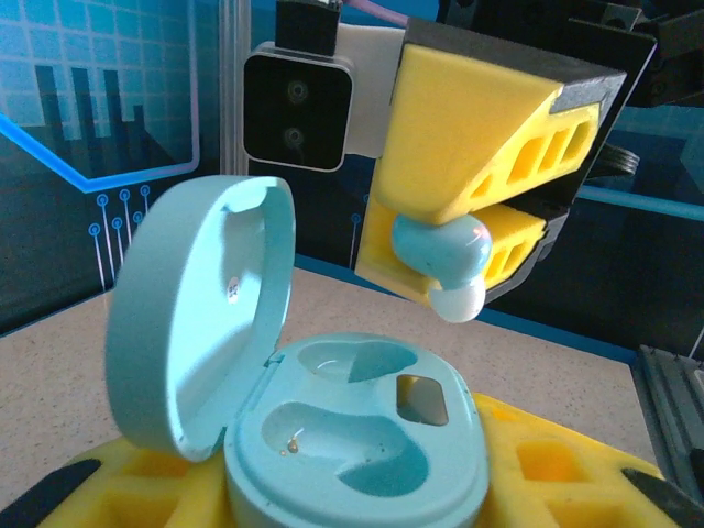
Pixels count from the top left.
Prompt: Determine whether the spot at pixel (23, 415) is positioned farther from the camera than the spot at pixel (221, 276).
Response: yes

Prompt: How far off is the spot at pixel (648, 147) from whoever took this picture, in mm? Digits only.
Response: 550

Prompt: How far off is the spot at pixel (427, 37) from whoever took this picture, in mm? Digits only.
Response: 98

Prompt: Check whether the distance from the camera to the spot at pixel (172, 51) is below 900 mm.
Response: yes

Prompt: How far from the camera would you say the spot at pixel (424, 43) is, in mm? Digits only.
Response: 93

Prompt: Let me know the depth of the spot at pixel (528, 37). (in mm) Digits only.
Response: 129

